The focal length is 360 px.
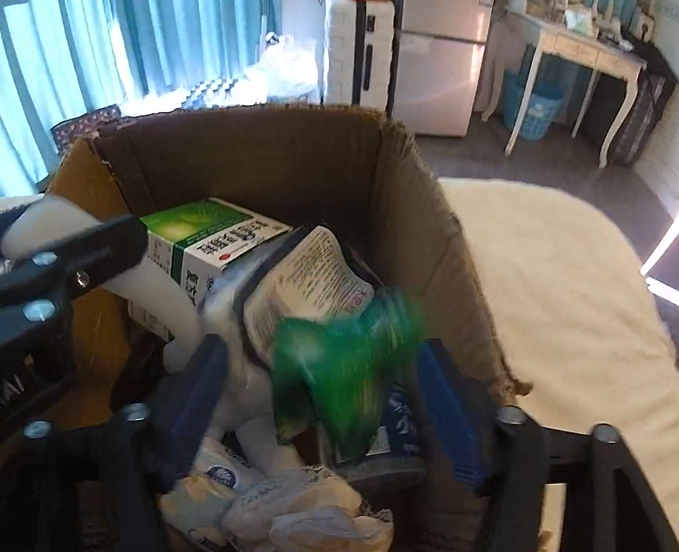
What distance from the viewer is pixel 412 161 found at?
0.206 metres

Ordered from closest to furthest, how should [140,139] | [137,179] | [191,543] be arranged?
1. [191,543]
2. [140,139]
3. [137,179]

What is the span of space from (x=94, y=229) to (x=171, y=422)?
6.0cm

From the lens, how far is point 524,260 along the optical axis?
1.106ft

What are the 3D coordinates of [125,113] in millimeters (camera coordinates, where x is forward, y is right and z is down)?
(1520, -1134, -850)

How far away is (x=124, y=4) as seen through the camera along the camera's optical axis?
122.6 centimetres

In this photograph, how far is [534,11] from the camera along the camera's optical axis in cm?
115.1

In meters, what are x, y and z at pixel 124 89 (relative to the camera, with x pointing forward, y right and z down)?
(1.590, -1.232, -1.052)

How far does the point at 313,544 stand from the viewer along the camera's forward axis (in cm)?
12.0

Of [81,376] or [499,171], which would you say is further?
[499,171]

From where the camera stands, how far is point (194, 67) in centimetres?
164.4

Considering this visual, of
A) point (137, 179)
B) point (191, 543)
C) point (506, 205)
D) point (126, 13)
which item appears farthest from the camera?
point (126, 13)

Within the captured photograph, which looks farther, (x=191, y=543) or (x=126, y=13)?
(x=126, y=13)

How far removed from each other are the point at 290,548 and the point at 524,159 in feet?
6.083

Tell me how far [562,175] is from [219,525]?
6.242ft

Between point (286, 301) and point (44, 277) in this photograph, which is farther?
point (286, 301)

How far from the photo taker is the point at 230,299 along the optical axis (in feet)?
0.517

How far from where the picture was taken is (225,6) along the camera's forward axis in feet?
4.543

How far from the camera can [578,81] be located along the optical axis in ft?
5.129

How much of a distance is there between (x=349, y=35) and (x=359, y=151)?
1281mm

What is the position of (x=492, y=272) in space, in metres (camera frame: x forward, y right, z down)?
(0.325, 0.148, -0.001)

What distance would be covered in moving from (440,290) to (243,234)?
11.9 cm

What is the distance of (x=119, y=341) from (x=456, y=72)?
5.289 feet
